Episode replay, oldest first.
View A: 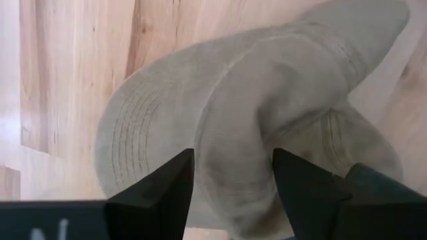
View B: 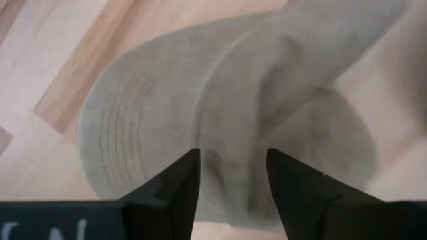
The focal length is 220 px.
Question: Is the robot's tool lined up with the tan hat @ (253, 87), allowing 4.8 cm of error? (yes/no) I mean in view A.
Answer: Yes.

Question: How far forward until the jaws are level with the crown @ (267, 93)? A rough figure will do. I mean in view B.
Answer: The crown @ (267, 93) is 4 cm ahead.

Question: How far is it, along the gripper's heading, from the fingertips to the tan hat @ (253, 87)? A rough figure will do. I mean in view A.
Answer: Approx. 1 cm.

